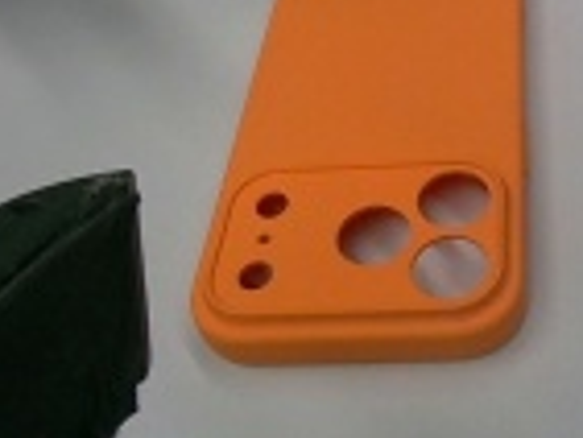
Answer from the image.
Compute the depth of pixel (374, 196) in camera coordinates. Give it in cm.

Around 21.4 cm

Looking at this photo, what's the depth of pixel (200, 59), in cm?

Around 28.5 cm

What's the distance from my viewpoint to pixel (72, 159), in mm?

Around 271 mm

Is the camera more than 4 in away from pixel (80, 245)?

Nope

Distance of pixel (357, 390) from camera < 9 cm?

Nope

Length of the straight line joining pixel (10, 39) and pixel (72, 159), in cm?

Around 6.8 cm

